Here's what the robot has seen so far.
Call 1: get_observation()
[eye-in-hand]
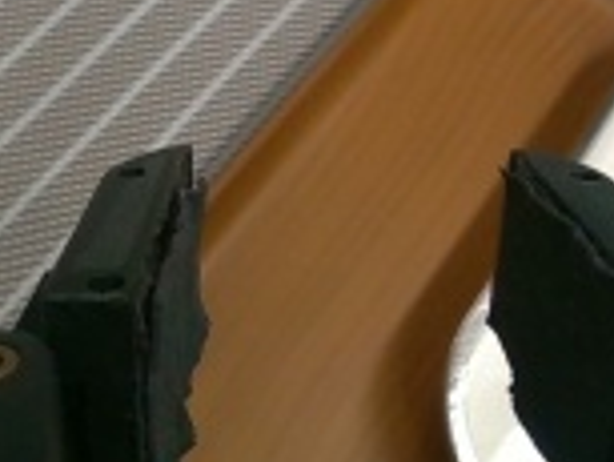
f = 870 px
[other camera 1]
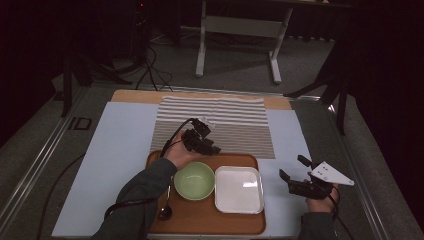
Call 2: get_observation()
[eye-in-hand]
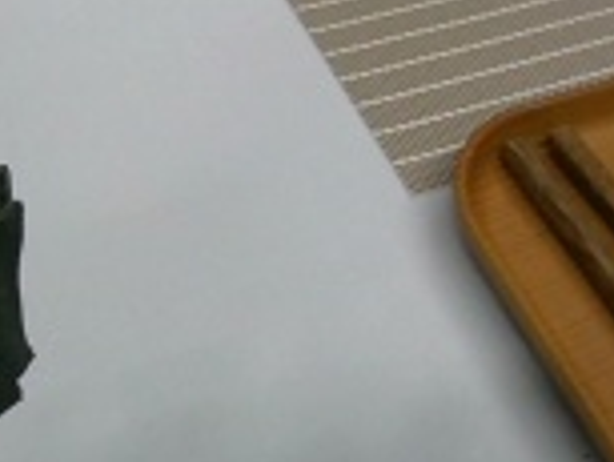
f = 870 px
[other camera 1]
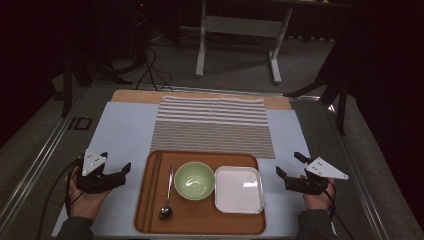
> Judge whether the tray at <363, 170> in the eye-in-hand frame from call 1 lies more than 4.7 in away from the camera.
Yes.
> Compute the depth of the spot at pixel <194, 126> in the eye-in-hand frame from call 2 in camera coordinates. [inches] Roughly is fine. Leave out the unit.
10
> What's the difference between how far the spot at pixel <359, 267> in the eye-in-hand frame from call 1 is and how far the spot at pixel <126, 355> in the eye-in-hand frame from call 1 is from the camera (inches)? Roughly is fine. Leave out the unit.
5
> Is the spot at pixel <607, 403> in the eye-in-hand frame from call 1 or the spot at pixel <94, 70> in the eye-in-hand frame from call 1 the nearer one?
spot at pixel <607, 403> in the eye-in-hand frame from call 1
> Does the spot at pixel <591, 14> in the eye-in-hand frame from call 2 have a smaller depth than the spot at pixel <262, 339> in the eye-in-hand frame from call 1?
No.
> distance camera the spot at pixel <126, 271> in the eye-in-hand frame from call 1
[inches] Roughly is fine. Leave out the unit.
3
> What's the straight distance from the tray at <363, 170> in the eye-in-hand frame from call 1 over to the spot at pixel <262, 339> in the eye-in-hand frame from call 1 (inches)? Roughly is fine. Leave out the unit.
2
